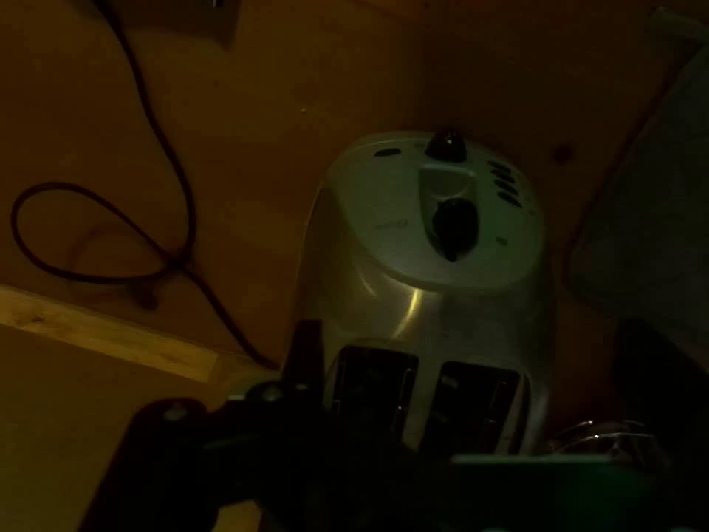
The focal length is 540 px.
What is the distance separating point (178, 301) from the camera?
48.4 centimetres

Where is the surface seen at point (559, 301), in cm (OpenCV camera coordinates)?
(17.3, 3.0, 45.3)

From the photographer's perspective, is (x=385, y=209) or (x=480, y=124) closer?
(x=385, y=209)

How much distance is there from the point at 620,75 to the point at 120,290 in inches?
16.98

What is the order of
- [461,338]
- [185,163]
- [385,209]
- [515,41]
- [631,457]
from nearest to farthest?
[461,338]
[385,209]
[515,41]
[185,163]
[631,457]

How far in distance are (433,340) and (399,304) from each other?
2.4cm

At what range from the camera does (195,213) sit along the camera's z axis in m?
0.440

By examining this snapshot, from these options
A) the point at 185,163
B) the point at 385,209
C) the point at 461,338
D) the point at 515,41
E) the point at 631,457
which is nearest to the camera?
the point at 461,338

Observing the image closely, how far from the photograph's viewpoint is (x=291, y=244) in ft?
1.472

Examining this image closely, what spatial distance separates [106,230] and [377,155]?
0.248 metres

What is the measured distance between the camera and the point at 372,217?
28.9cm

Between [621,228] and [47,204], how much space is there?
0.456 m

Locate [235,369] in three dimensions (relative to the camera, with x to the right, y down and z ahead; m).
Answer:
(-0.109, 0.095, 0.498)

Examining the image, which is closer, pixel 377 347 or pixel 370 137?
pixel 377 347

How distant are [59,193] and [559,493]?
0.455 meters

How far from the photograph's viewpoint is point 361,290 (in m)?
0.274

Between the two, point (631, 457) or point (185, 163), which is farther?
point (631, 457)

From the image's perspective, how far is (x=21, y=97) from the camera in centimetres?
40.6

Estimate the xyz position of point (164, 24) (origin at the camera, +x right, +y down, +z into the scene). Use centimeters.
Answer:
(-12.9, -16.5, 37.3)

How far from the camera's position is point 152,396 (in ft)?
1.523

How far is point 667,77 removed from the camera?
361mm

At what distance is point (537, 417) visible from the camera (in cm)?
28.9

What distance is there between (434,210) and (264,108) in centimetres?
17.4
